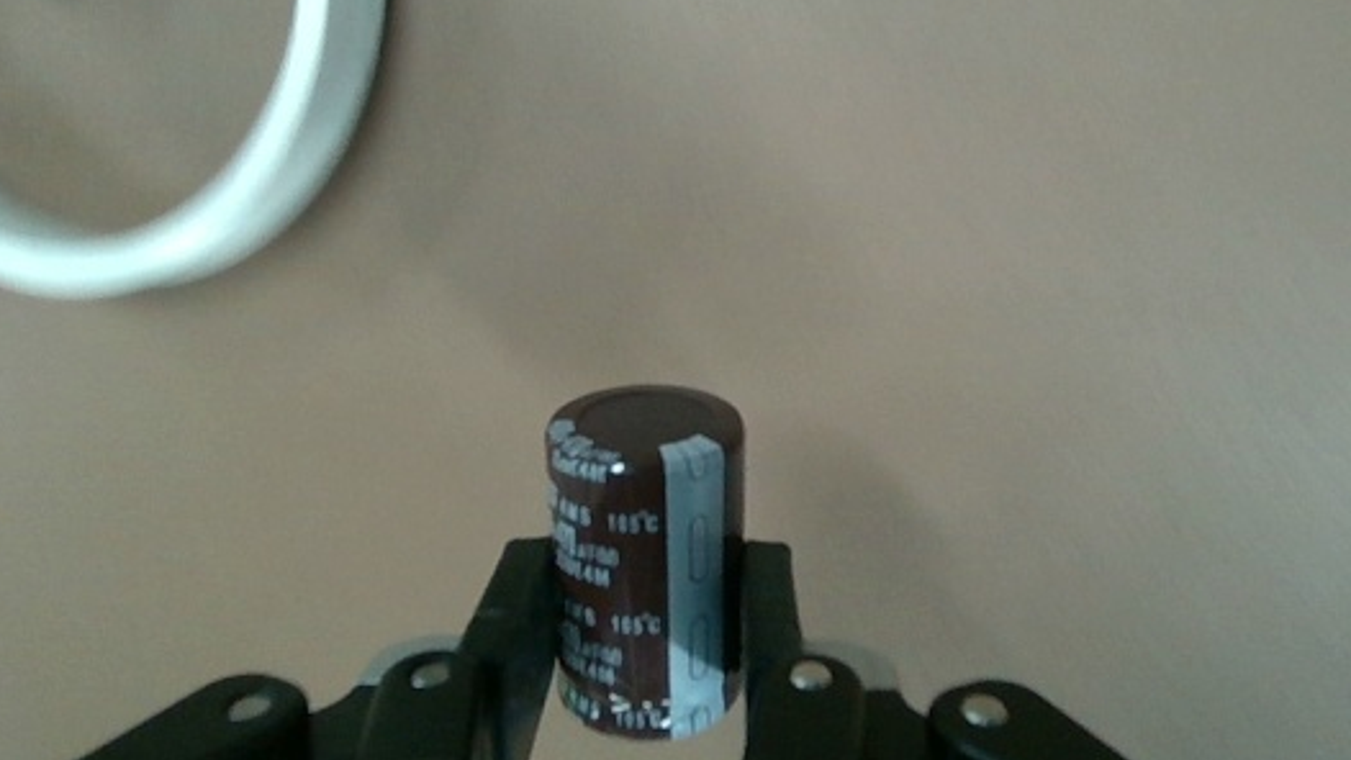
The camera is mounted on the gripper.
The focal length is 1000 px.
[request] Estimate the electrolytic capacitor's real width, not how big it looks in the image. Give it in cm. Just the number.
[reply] 2.5
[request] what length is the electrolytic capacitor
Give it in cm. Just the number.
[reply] 5.2
